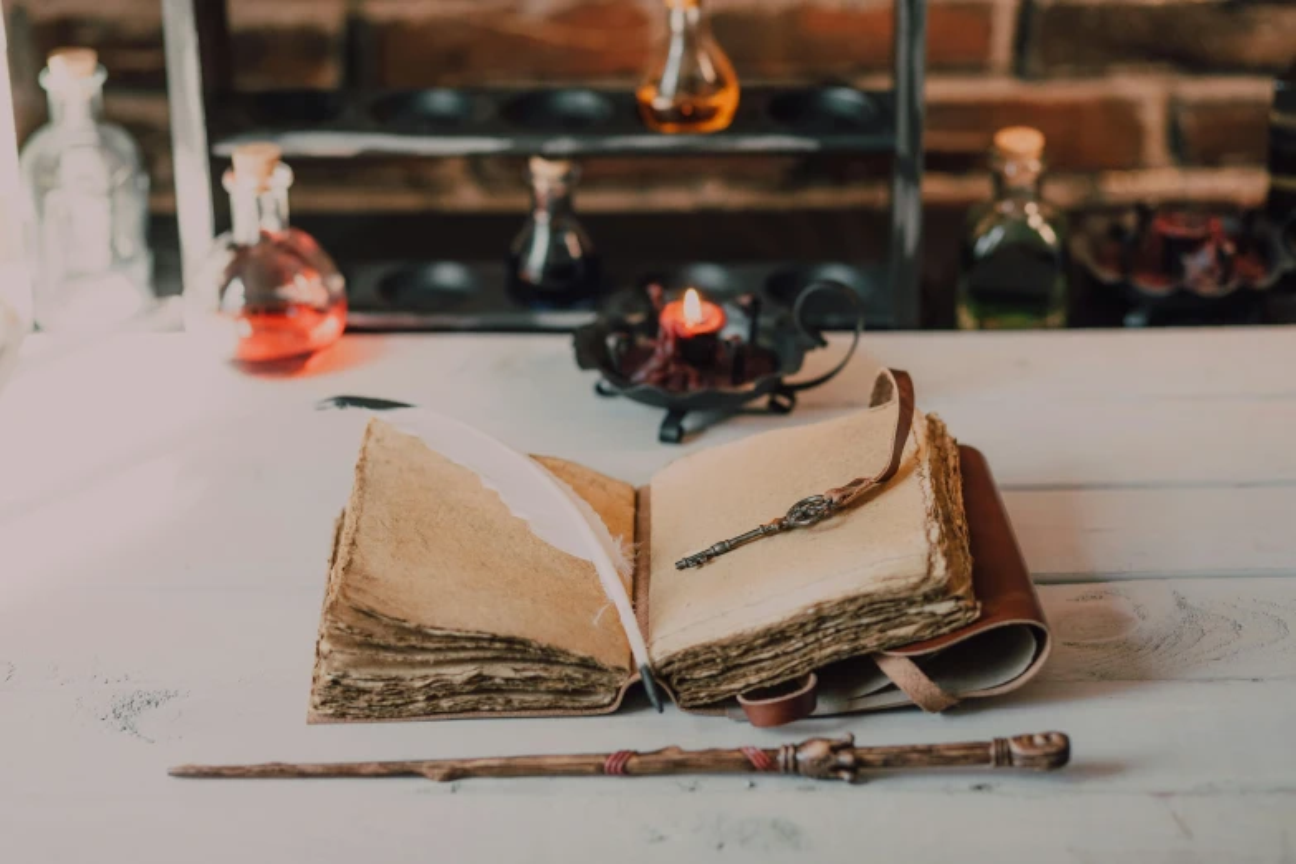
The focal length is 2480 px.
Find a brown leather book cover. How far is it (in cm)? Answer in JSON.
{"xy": [578, 664], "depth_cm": 100.6}
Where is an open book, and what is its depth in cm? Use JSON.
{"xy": [702, 624], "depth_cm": 100.8}
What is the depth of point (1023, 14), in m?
1.619
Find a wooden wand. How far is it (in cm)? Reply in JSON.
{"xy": [672, 758], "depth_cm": 97.2}
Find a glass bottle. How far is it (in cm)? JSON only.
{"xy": [85, 204], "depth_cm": 148.6}
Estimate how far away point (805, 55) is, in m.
1.640
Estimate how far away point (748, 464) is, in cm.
112.2
